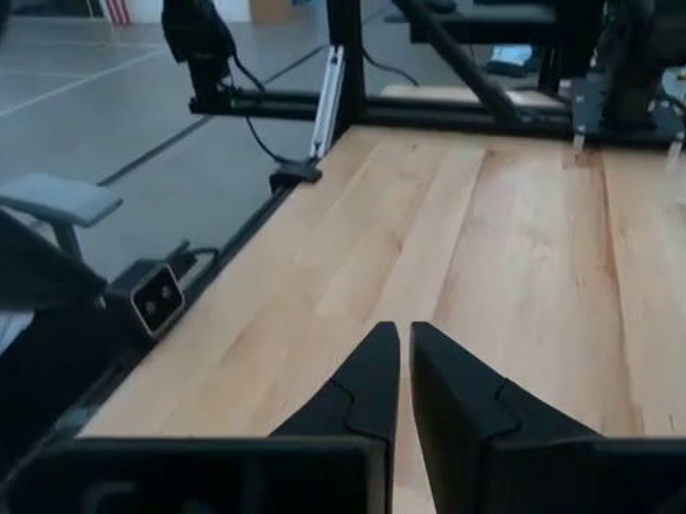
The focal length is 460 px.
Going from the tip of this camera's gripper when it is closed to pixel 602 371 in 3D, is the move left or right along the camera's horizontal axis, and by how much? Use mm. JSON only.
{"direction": "right", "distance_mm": 158}

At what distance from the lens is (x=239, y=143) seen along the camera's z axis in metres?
2.66

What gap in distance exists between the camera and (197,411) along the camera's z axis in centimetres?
30.4

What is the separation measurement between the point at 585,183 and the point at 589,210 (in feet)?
0.18

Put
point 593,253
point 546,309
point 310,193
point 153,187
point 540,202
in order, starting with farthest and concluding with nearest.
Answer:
point 153,187 > point 310,193 > point 540,202 > point 593,253 > point 546,309

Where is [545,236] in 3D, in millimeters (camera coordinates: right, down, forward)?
(190, -19, 425)

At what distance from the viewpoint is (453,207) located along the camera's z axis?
0.48 metres

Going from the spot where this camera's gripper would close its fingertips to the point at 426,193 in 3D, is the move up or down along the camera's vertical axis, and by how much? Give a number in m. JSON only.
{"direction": "up", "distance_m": 0.089}

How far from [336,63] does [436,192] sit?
0.24 meters

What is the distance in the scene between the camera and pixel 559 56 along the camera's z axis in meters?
0.91

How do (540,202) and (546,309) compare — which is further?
(540,202)

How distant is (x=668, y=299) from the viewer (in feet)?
1.14

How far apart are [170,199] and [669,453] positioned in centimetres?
234.8

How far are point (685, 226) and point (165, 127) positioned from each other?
2.99 metres

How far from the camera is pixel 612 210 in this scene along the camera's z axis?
450 mm

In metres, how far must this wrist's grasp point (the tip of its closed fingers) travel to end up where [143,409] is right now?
0.26

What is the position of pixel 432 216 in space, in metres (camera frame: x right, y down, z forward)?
(0.091, -0.041, 0.467)

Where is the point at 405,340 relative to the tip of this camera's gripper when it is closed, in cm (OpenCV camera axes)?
(2.9, 4.0, 22.1)

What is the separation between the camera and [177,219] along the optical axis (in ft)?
6.77

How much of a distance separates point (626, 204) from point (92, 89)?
4.11 meters

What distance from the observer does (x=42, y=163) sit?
264.3cm

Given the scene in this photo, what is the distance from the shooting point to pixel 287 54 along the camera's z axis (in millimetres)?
3890

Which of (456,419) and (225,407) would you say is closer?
(456,419)

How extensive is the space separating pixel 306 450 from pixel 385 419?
0.096 ft

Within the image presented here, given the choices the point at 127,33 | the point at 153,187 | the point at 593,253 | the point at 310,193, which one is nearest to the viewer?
the point at 593,253

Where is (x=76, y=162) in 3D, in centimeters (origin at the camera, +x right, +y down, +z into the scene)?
(-147.1, -52.6, 262.9)
